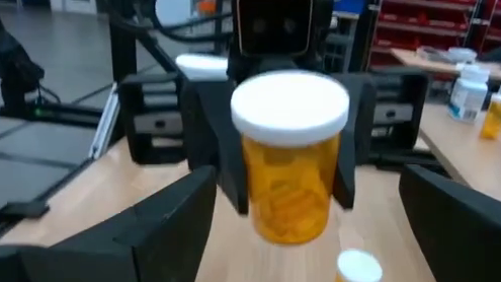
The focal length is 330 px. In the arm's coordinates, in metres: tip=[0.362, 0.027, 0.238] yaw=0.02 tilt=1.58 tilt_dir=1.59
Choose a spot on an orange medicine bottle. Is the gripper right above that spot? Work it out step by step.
Orange medicine bottle: pixel (288, 102)
Where the gripper would land: below the image
Error right in the image ≈ -0.008 m
Error up in the image ≈ 0.024 m
Image right, in the arm's axes = (cos(yaw), sin(yaw)) = (cos(0.02), sin(0.02)) = (1.000, 0.020)
Image up, in the arm's axes = (-sin(yaw), cos(yaw)) = (-0.020, 1.000)
Move = error right × image right + error up × image up = -0.008 × (1.000, 0.020) + 0.024 × (-0.020, 1.000) = (-0.008, 0.024) m
Goal = tip + move = (0.362, 0.027) + (-0.008, 0.024) = (0.354, 0.051) m
Distance to move = √((-0.008)² + 0.024²) = 0.025 m
Lined up (within 0.02 m)? 0.025 ≥ 0.02, so no
